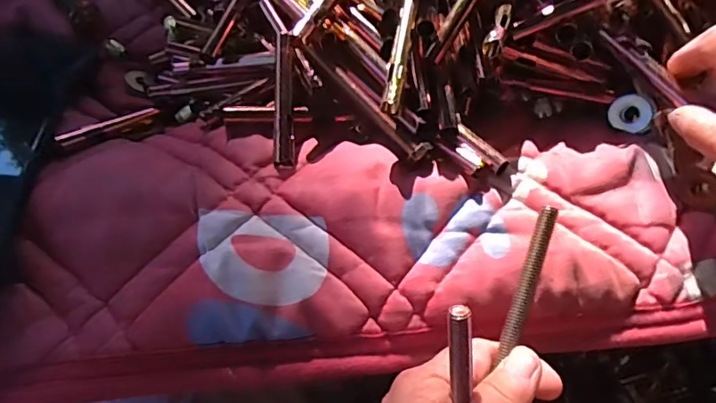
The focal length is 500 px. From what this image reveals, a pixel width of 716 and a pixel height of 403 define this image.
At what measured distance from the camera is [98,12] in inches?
15.32

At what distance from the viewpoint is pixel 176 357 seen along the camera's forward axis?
0.806ft

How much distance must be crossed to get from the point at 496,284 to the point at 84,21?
1.160 feet

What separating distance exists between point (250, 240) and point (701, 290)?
0.242 metres

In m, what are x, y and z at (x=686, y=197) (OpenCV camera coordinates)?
(0.192, -0.002, 0.294)

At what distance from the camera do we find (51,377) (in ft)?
0.774

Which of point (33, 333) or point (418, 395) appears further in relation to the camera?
point (33, 333)

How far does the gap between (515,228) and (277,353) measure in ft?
0.473

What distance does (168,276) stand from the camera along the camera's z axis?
255 mm

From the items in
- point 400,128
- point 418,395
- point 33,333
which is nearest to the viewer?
point 418,395

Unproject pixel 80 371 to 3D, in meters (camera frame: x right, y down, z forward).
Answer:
(-0.130, 0.080, 0.236)

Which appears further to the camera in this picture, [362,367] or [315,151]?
[315,151]

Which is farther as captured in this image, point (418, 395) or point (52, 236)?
point (52, 236)

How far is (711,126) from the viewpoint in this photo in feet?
0.801

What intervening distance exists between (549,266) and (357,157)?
12.2 cm

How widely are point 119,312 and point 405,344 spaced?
0.146 m

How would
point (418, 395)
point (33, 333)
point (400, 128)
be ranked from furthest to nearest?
point (400, 128)
point (33, 333)
point (418, 395)

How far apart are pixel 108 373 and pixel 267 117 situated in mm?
163

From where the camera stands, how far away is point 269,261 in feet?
0.856

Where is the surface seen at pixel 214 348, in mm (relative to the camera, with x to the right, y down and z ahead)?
(-71, 73, 250)

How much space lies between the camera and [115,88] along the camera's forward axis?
367 millimetres

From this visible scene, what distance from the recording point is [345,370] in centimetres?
26.3

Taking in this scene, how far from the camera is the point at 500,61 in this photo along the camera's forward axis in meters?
0.320
